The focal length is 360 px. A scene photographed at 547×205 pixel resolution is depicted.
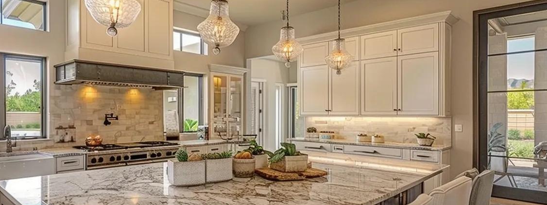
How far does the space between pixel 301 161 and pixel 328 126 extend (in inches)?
166

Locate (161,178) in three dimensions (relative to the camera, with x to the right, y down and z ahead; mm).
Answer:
(-722, 484, 2222)

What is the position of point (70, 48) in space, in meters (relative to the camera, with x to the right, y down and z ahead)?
(-2.57, -0.69, 4.26)

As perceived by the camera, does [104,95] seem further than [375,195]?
Yes

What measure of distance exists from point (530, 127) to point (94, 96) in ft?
18.7

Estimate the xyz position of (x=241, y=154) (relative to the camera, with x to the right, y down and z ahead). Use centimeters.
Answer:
(-22, 35, 241)

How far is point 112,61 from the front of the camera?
14.5 feet

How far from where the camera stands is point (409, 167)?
3079mm

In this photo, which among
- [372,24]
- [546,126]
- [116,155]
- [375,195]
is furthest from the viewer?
[372,24]

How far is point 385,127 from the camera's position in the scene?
6054 millimetres

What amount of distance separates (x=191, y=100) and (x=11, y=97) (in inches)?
115

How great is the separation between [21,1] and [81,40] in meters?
0.92

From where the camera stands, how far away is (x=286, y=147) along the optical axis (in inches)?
98.3

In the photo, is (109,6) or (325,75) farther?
(325,75)

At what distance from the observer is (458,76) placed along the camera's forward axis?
5.55 m

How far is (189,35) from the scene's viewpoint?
21.0 feet

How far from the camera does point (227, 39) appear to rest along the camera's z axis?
9.62 feet

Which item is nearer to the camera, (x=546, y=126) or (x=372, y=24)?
(x=546, y=126)

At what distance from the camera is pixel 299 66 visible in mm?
6652

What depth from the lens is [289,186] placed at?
6.99ft

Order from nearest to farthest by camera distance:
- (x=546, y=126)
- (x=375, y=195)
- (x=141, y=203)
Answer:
(x=141, y=203) → (x=375, y=195) → (x=546, y=126)

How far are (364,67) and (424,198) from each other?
14.2 feet

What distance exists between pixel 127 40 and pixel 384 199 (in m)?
3.87
